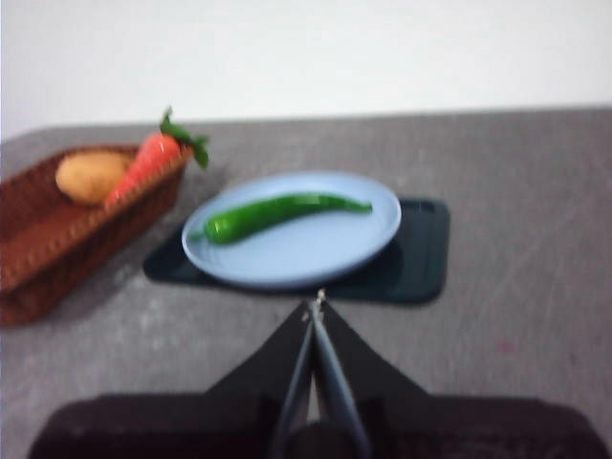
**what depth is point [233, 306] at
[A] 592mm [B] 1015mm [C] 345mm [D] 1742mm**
C

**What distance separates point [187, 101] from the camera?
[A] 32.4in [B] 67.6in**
A

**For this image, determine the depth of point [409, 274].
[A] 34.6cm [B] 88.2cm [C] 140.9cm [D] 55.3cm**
A

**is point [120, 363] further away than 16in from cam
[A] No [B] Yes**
A

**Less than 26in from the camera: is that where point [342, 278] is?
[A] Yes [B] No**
A

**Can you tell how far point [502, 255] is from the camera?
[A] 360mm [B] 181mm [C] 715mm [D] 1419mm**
A

